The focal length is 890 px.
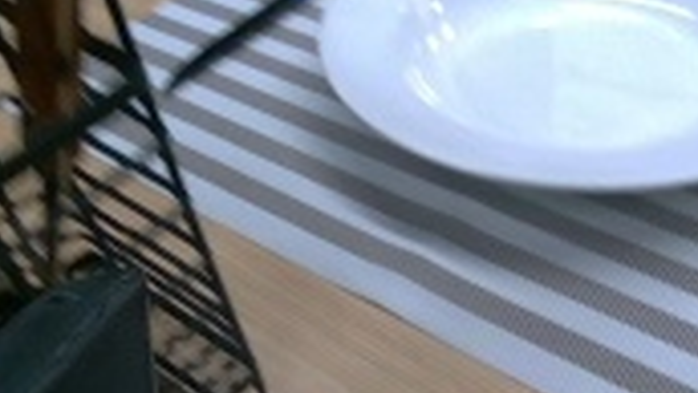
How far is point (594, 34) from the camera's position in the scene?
381 millimetres

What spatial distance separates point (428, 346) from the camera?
0.28m

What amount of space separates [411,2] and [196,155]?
11.3cm

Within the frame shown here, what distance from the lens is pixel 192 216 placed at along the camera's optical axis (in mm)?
205

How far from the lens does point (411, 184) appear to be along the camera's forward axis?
13.15 inches

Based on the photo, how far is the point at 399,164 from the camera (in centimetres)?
34.5

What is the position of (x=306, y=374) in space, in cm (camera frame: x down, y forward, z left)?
(5.6, 27.5, 1.3)

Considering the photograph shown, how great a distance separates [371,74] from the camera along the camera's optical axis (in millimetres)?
341

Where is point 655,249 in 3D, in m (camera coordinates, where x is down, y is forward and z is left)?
(0.018, 0.291, -0.103)

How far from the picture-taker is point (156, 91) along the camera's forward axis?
40.8cm

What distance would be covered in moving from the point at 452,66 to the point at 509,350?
0.480ft

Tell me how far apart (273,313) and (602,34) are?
0.19m

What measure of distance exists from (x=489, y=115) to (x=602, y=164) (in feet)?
0.23

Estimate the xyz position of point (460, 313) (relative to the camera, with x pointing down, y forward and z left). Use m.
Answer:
(0.038, 0.282, -0.036)

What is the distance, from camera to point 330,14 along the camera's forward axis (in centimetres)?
37.1

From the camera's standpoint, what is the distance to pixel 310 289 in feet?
0.99

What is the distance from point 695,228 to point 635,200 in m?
0.02

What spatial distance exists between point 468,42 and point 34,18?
0.24m
